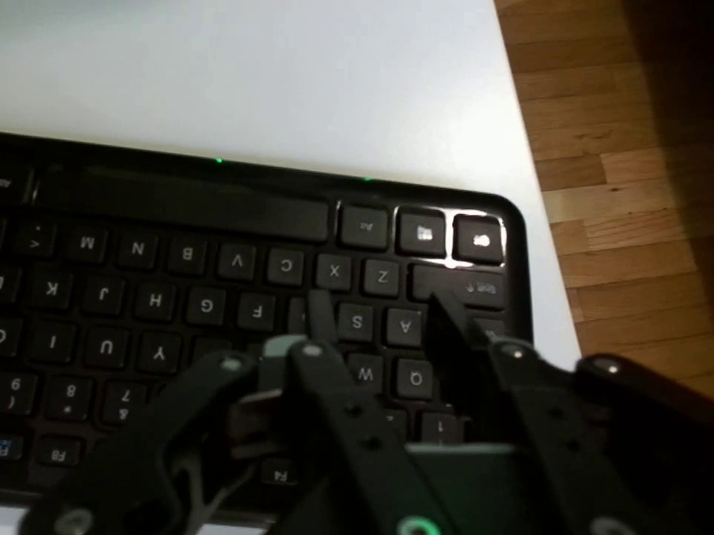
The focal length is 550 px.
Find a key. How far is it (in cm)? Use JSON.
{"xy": [405, 325], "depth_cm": 20.6}
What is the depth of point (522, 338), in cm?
21.0
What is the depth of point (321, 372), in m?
0.118
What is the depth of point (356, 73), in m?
0.250
